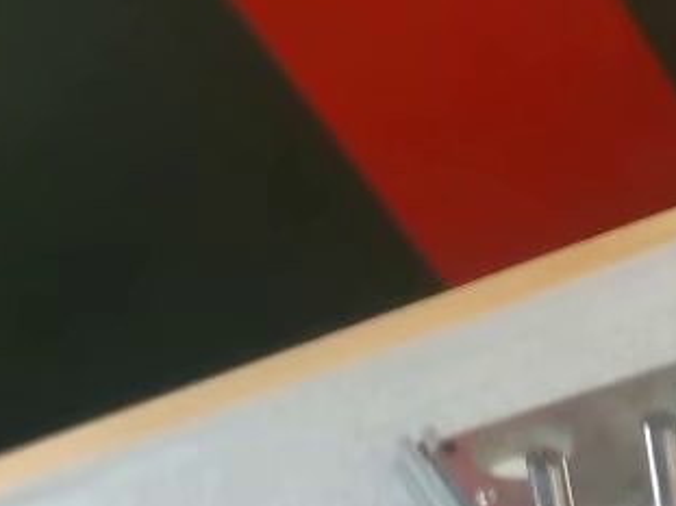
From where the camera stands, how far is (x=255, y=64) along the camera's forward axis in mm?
1175

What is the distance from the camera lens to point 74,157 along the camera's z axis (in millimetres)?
1151

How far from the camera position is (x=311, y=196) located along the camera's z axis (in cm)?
124.1

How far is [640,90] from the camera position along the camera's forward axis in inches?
51.51

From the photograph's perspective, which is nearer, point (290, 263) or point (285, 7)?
point (285, 7)

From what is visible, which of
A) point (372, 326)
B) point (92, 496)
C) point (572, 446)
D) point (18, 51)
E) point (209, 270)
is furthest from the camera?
point (209, 270)

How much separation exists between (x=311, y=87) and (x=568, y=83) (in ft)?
0.834

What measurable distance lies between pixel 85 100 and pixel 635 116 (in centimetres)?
53.8

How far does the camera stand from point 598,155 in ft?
4.339

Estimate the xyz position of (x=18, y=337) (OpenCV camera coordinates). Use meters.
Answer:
(-0.293, 0.078, 1.200)

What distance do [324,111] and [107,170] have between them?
8.14 inches

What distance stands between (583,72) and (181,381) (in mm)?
484

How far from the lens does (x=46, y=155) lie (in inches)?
44.95

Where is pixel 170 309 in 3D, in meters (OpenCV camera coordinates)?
(-0.157, 0.053, 1.238)

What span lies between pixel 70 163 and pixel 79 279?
0.367 feet

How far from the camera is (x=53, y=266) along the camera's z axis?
118.4 centimetres

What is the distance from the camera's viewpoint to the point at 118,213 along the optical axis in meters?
1.184

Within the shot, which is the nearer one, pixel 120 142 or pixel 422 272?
pixel 120 142

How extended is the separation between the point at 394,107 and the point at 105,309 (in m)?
0.328

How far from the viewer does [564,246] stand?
53.30 inches

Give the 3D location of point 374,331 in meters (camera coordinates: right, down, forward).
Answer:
(0.026, 0.055, 0.928)

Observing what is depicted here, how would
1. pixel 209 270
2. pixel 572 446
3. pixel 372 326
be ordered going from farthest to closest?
pixel 209 270 > pixel 372 326 > pixel 572 446

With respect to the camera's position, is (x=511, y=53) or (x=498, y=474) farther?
(x=511, y=53)
